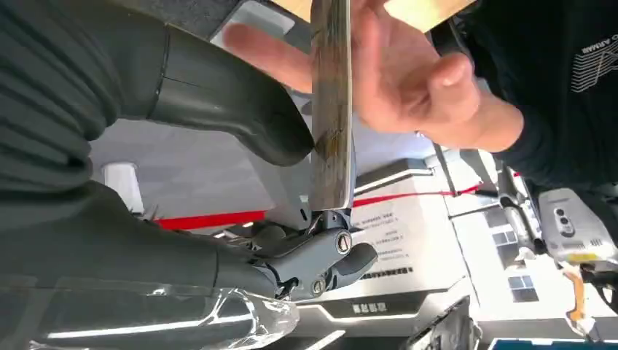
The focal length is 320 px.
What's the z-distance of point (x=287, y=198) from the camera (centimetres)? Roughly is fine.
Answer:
About 119 centimetres
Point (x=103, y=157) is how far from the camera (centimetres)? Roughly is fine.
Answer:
About 238 centimetres
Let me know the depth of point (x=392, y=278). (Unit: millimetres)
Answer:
About 5299 millimetres
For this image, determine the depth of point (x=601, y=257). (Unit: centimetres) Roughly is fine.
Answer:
About 135 centimetres
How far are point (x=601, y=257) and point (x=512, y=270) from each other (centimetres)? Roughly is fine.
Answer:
About 405 centimetres
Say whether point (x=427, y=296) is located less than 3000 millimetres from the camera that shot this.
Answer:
No
